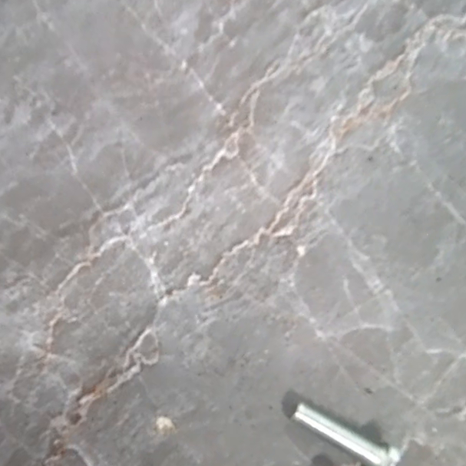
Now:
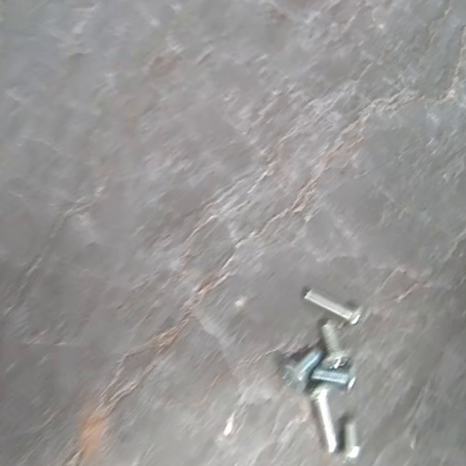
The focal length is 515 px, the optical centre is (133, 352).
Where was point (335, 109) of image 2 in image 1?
[362, 29]
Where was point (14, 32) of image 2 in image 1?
out of view
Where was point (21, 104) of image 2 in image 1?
out of view
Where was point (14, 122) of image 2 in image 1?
out of view
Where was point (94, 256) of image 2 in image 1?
out of view
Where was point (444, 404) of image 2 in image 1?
out of view
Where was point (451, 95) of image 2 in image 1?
out of view
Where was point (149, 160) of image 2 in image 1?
out of view
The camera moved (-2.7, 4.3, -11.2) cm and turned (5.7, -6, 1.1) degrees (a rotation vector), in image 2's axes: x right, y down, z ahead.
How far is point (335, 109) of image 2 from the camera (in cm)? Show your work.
Match in image 1: (362, 29)
Lens distortion: small, but non-square pixels can throw off triangulation
Estimated depth: about 22.7 cm
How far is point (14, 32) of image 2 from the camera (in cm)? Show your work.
Match in image 1: out of view, so can't triangulate
Estimated depth: about 23.2 cm
